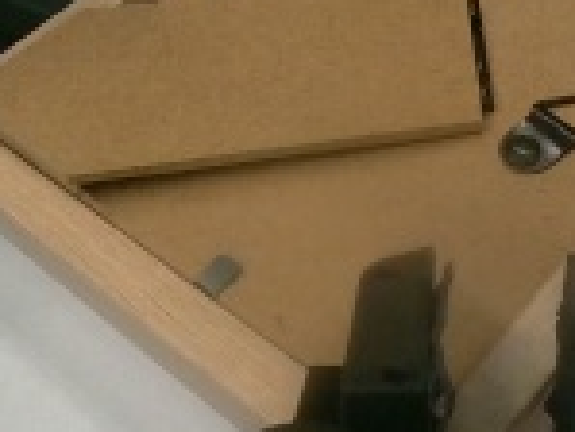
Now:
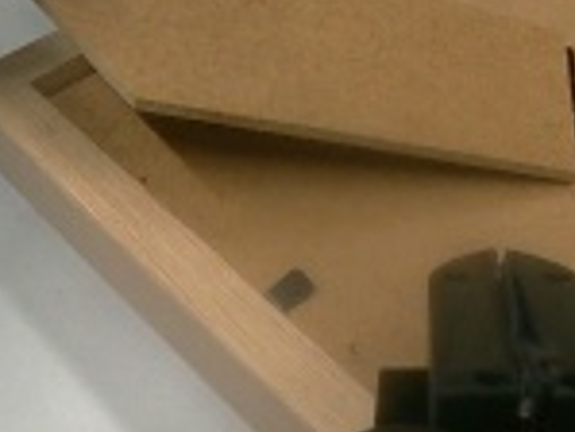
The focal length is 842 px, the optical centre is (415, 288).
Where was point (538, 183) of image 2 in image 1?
[445, 139]
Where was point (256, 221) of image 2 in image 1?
[187, 206]
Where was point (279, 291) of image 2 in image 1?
[208, 276]
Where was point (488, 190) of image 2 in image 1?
[407, 151]
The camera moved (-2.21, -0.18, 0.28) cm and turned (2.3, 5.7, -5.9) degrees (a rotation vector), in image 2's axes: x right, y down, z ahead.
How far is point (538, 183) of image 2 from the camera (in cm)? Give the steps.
In image 1: (445, 139)
Lens distortion: small
Without the rotation = (445, 139) rotated by (-2.3, -5.7, 5.9) degrees = (375, 173)
Disparity in x = 375 - 538 = -163 px
Pixels from centre = 375 - 415 = -40 px
Depth = (focal length × move right - pixels from centre × move ahead) / disparity = (842 × (-2.21) - (-40) × 0.28) / (-163) = (-1860.82 - (-11.2)) / (-163) = -1849.62 / (-163) = 11.3 cm
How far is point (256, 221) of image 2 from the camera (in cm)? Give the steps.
In image 1: (187, 206)
Lens distortion: small
Without the rotation = (187, 206) rotated by (-2.3, -5.7, 5.9) degrees = (104, 210)
Disparity in x = 104 - 256 = -152 px
Pixels from centre = 104 - 415 = -311 px
Depth = (focal length × move right - pixels from centre × move ahead) / disparity = (842 × (-2.21) - (-311) × 0.28) / (-152) = (-1860.82 - (-87.08)) / (-152) = -1773.74 / (-152) = 11.7 cm
